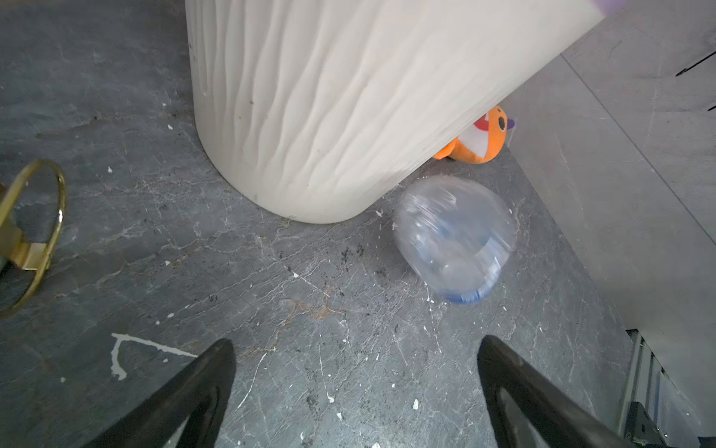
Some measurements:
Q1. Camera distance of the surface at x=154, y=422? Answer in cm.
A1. 6.0 cm

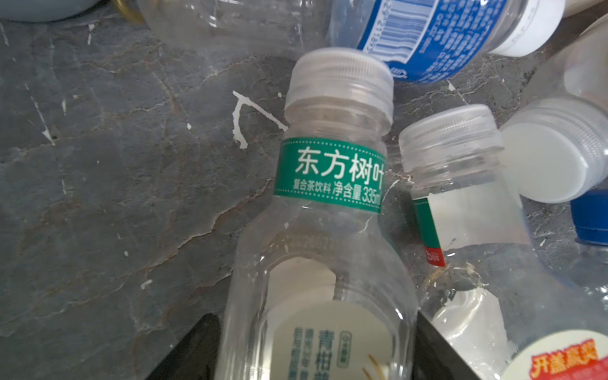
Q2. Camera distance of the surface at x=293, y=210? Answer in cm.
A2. 8.3 cm

